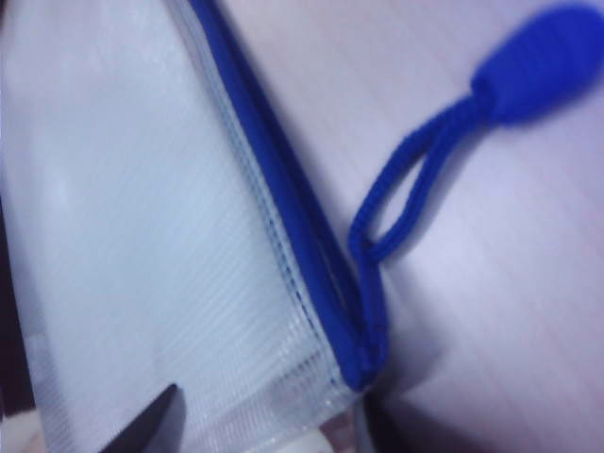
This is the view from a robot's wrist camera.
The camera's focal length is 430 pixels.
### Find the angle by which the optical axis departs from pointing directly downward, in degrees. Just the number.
42

